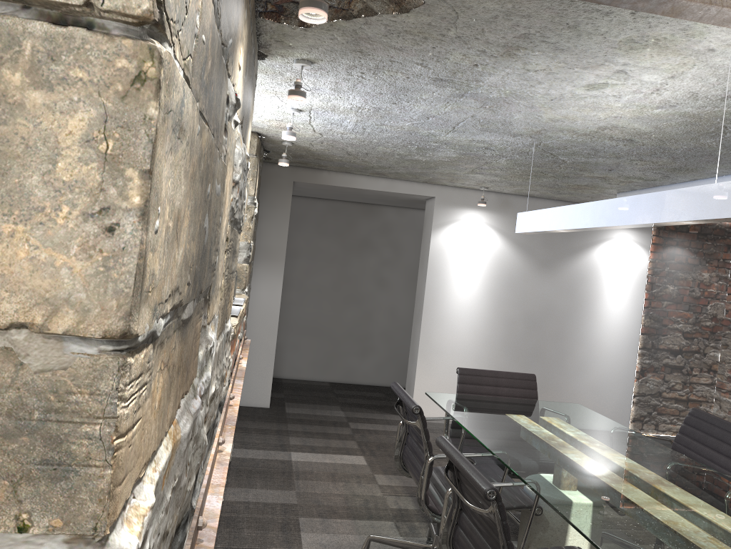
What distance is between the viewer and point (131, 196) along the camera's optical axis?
1.82 feet

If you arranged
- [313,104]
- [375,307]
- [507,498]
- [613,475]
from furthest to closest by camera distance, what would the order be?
[375,307] > [313,104] > [507,498] > [613,475]

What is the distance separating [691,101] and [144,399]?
8.28 feet

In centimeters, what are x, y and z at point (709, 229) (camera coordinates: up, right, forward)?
(38, 289, 531)

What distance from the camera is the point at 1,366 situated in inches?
21.8

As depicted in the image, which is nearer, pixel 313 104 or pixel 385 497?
pixel 313 104

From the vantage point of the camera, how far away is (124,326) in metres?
0.56

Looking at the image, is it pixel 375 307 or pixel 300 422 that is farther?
pixel 375 307

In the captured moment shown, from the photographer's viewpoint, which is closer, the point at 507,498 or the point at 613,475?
the point at 613,475

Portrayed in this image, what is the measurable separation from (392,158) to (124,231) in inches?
164

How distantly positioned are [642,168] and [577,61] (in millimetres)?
2037

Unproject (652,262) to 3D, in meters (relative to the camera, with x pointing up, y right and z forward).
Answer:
(0.11, 2.75, 6.05)

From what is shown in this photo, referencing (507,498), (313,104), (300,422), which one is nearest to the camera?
(507,498)

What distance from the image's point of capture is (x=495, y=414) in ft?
10.1

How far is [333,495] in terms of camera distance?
3713mm

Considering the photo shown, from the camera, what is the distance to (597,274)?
6.05m

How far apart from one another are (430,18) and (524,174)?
2916 millimetres

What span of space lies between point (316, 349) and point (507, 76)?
4.97 m

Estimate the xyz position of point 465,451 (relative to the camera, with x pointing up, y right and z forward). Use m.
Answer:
(-0.93, 0.53, 3.33)

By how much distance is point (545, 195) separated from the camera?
572 centimetres

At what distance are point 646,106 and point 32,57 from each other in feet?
8.57

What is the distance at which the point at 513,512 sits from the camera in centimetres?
375

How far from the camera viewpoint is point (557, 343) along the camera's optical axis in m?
6.01
